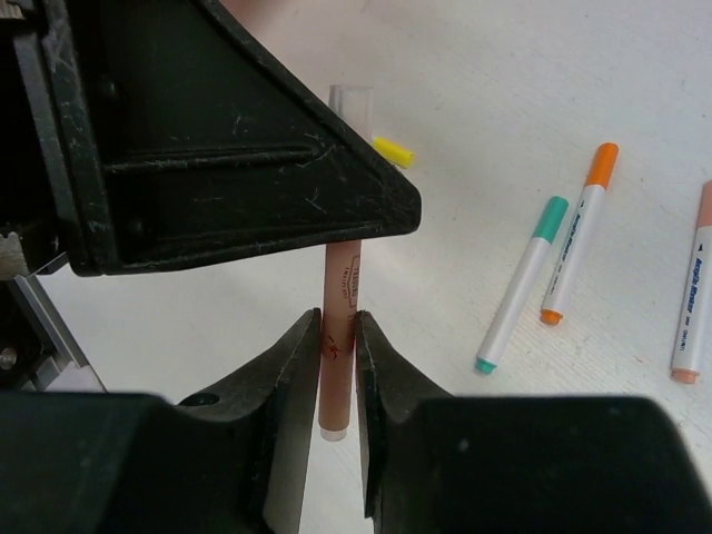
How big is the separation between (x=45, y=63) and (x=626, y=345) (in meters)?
0.296

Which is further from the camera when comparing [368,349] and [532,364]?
[532,364]

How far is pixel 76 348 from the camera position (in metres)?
0.385

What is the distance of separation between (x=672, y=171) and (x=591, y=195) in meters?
0.053

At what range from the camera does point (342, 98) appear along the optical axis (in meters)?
0.131

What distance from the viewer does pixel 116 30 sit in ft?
0.299

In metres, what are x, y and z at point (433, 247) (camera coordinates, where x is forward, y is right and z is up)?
(0.307, 0.054, 0.018)

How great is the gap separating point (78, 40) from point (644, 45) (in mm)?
344

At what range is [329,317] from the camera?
146 mm

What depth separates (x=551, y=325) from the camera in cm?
27.4

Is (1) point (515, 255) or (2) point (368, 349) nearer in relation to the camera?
(2) point (368, 349)

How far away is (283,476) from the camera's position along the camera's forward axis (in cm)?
7.3

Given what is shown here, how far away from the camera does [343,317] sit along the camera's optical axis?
14.5 cm

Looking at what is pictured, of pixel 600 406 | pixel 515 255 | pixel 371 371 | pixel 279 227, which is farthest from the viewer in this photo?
pixel 515 255

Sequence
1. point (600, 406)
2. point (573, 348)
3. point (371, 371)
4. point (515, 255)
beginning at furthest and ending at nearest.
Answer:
point (515, 255)
point (573, 348)
point (371, 371)
point (600, 406)

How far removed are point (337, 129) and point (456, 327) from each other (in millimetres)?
207

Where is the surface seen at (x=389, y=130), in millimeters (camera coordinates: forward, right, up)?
(335, 26, 110)

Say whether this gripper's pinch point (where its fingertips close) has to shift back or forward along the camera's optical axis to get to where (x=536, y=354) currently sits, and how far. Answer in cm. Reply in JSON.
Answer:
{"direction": "forward", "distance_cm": 12.4}

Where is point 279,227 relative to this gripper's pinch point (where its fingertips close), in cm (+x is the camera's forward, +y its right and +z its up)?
(-3.5, -1.4, 2.9)

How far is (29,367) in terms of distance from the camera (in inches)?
15.22

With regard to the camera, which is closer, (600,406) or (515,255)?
(600,406)

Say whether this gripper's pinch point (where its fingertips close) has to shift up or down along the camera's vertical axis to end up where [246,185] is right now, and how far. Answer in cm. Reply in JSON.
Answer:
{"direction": "up", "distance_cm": 3.8}

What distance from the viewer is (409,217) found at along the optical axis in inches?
4.91

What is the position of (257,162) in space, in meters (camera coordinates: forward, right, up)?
(0.106, -0.024, 0.027)

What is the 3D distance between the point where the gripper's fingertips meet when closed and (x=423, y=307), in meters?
0.160

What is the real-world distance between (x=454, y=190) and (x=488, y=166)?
0.029m

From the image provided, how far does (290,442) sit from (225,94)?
0.078 m
